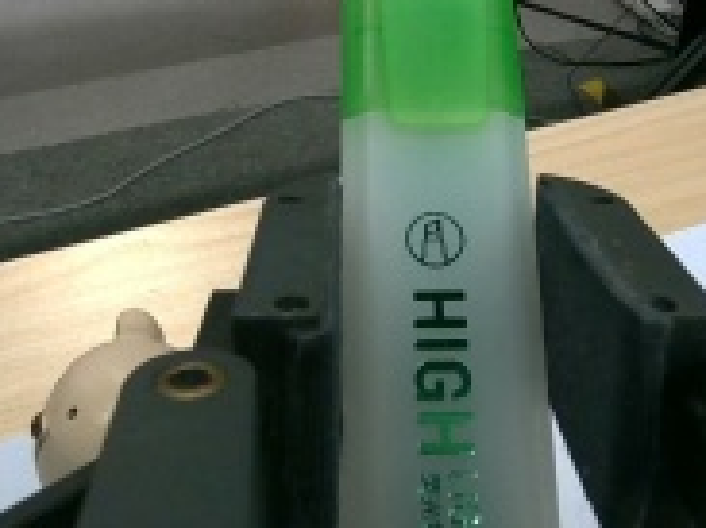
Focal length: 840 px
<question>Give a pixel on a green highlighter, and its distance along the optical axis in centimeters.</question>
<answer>x=430, y=306, 9 cm</answer>
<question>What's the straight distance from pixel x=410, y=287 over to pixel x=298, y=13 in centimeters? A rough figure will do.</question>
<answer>193</answer>
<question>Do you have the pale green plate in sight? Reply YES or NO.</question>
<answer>NO</answer>
